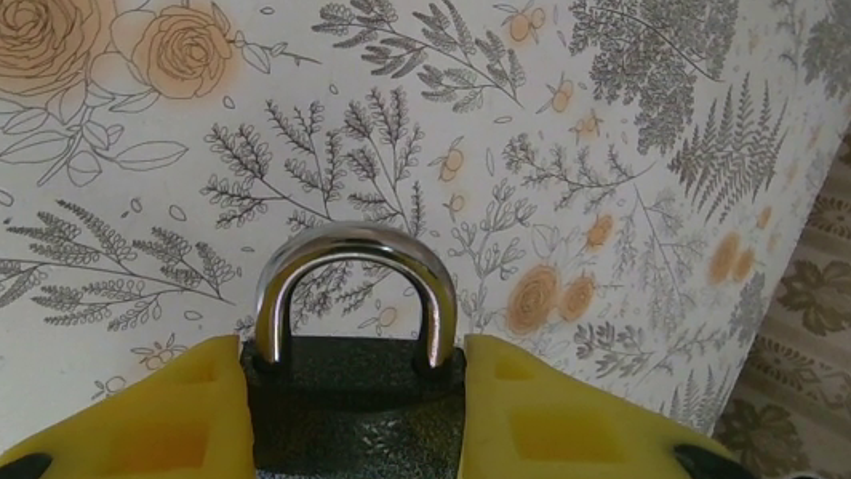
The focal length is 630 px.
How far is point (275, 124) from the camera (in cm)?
20.1
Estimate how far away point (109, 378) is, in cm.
19.2
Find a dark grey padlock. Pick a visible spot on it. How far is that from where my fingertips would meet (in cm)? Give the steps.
Where the fingertips would meet: pixel (363, 379), depth ≈ 9.4 cm
Dark grey padlock: pixel (357, 415), depth ≈ 8.1 cm
Forward = object depth − fingertip depth = 8.1 − 9.4 = -1.3 cm
Right of the fingertips ≈ -0.1 cm
Down from the fingertips ≈ 0.0 cm
Straight-line distance = √(forward² + right² + down²) = √((-1.3)² + (-0.1)² + 0.0²) = 1.3 cm
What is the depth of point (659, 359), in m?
0.43
